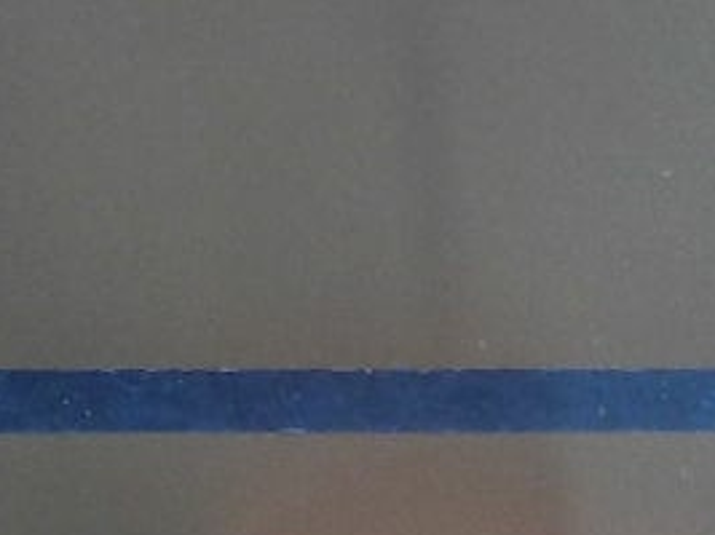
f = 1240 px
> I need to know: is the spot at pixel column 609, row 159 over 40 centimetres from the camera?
No
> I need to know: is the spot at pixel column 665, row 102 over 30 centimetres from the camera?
No
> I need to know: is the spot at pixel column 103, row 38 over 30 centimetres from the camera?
No
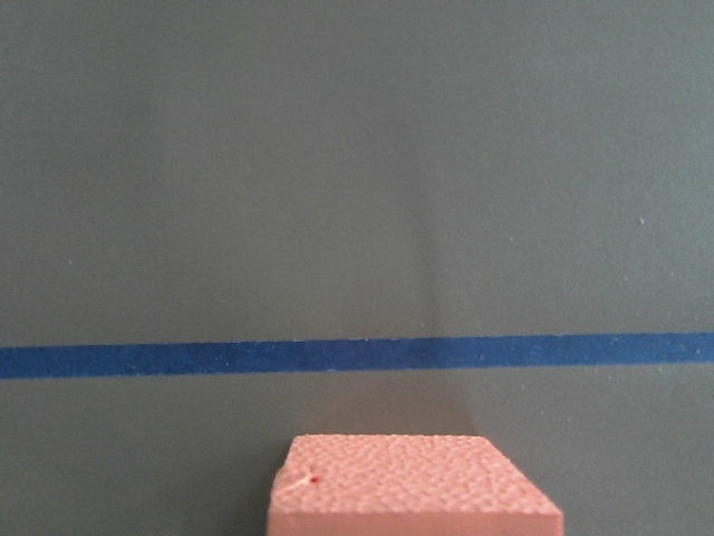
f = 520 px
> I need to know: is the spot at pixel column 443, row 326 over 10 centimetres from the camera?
Yes
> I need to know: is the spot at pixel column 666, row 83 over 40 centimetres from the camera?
No
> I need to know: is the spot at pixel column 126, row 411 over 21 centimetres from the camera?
No
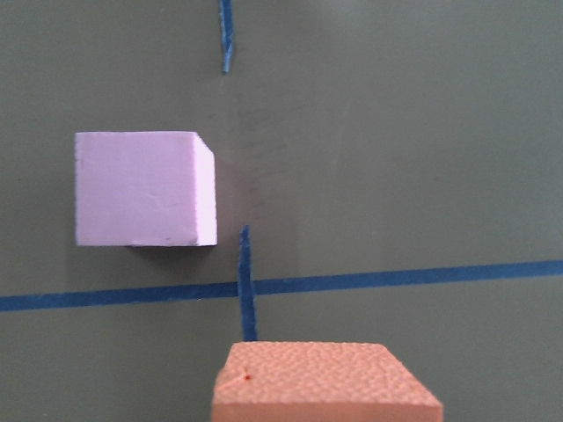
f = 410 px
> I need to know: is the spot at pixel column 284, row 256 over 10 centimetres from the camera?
Yes
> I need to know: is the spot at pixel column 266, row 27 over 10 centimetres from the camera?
Yes
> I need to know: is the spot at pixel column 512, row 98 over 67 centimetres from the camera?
No
